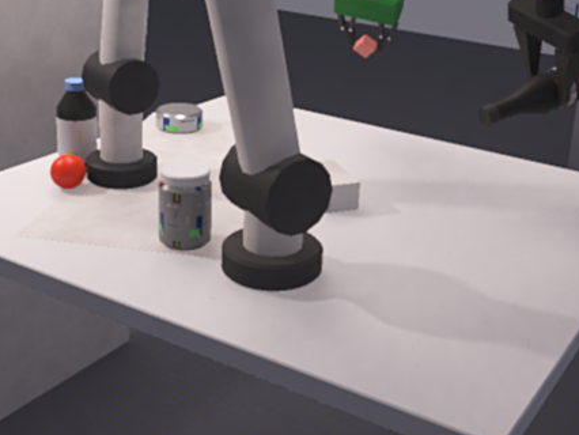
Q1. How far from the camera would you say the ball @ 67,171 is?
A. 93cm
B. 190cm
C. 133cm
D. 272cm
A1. C

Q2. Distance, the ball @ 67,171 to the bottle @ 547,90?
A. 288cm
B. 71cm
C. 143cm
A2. B

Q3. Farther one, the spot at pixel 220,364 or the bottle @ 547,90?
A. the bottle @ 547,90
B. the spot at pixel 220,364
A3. B

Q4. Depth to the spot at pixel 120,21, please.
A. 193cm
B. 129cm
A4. B

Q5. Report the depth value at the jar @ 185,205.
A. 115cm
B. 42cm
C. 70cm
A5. A

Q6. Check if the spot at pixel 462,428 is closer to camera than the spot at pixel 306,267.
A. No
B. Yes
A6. B

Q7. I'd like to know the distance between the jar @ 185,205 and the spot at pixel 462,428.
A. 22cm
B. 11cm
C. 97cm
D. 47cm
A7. D

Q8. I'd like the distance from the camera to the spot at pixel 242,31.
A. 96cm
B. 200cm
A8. A

